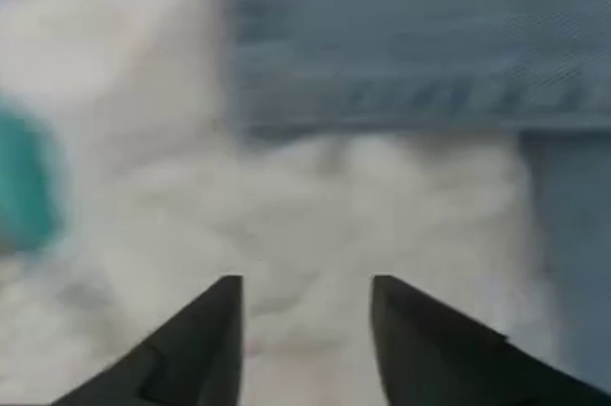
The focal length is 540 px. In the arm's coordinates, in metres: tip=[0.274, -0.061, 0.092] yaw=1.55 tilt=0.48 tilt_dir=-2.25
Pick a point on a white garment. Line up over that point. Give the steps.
White garment: at (312, 213)
Where the gripper would land: (353, 274)
Error right in the image ~ -0.011 m
Error up in the image ~ 0.016 m
Image right, in the arm's axes = (cos(yaw), sin(yaw)) = (cos(1.55), sin(1.55)) = (0.021, 1.000)
Image up, in the arm's axes = (-sin(yaw), cos(yaw)) = (-1.000, 0.021)
Move = error right * image right + error up * image up = -0.011 * (0.021, 1.000) + 0.016 * (-1.000, 0.021) = (-0.016, -0.011) m
Goal = tip + move = (0.274, -0.061) + (-0.016, -0.011) = (0.258, -0.072) m
Distance to move = sqrt((-0.016)**2 + (-0.011)**2) = 0.019 m
Lined up before moving (within 0.02 m)? 0.019 < 0.02, so yes
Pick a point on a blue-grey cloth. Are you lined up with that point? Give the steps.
Blue-grey cloth: at (514, 17)
Where the gripper would land: (353, 274)
Error right in the image ~ 0.037 m
Error up in the image ~ 0.061 m
Image right, in the arm's axes = (cos(yaw), sin(yaw)) = (cos(1.55), sin(1.55)) = (0.021, 1.000)
Image up, in the arm's axes = (-sin(yaw), cos(yaw)) = (-1.000, 0.021)
Move = error right * image right + error up * image up = 0.037 * (0.021, 1.000) + 0.061 * (-1.000, 0.021) = (-0.060, 0.038) m
Goal = tip + move = (0.274, -0.061) + (-0.060, 0.038) = (0.214, -0.023) m
Distance to move = sqrt((-0.060)**2 + 0.038**2) = 0.071 m
Lined up (within 0.02 m)? 0.071 >= 0.02, so no
